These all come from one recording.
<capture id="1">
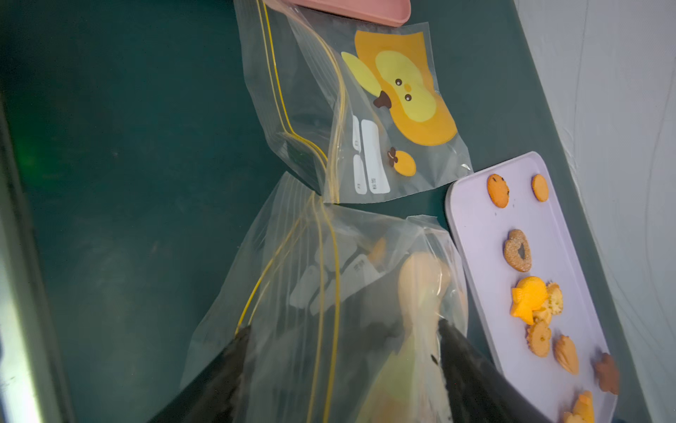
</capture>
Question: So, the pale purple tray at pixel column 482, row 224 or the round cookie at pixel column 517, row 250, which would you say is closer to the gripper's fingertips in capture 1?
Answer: The pale purple tray

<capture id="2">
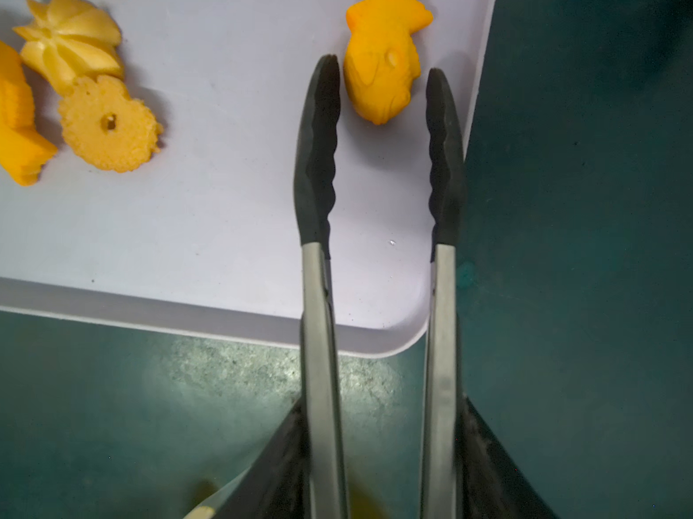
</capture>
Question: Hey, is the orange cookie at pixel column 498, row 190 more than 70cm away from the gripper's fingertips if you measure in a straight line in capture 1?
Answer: No

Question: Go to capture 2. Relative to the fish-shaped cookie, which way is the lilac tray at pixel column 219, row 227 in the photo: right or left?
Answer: Left

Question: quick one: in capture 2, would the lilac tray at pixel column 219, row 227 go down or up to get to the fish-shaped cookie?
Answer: Up

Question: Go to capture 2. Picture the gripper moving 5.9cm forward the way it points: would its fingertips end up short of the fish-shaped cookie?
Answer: Yes

